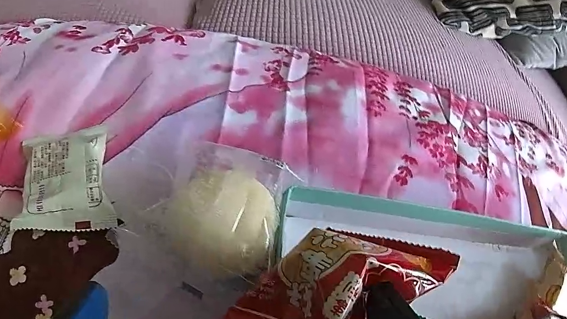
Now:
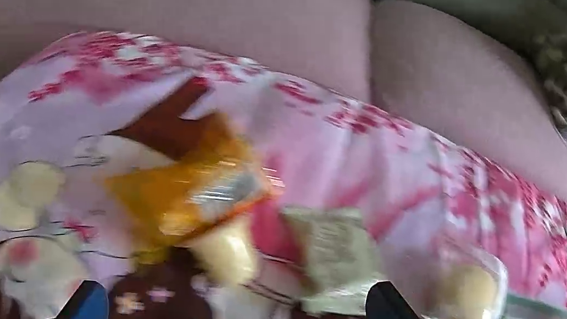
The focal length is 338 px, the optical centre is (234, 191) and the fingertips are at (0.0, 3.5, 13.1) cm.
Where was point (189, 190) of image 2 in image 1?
out of view
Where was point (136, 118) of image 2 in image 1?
out of view
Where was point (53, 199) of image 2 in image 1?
out of view
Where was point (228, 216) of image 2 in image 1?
out of view
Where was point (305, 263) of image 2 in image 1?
[24, 185]
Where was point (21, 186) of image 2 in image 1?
out of view
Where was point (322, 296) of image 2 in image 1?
[22, 214]
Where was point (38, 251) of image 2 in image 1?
out of view
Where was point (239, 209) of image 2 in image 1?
out of view
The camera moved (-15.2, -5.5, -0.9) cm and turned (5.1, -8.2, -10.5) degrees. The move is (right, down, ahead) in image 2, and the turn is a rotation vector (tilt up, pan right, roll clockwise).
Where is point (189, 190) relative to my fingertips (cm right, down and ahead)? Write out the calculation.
In image 1: out of view, so can't triangulate
Depth by eye: about 19.1 cm
Right of the camera = (x - centre x) * depth / focal length = (189 - 234) * 19.1 / 338 = -2.5 cm
Down from the camera = (y - centre y) * depth / focal length = (190 - 191) * 19.1 / 338 = -0.1 cm
From the fingertips = (right, down, depth) - fingertips = (-2.5, -0.1, 19.1) - (0.0, 3.5, 13.1) = (-2.5, -3.6, 6.0) cm
Between the fingers? no
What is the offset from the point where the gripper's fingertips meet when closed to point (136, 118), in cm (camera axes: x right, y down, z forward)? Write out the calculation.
In image 1: out of view, so can't triangulate
Depth by eye: about 27.6 cm
Right of the camera: about -8.4 cm
Down from the camera: about -6.3 cm
From the fingertips = (right, down, depth) - fingertips = (-8.4, -6.3, 27.6) - (0.0, 3.5, 13.1) = (-8.4, -9.8, 14.5) cm
Between the fingers? no
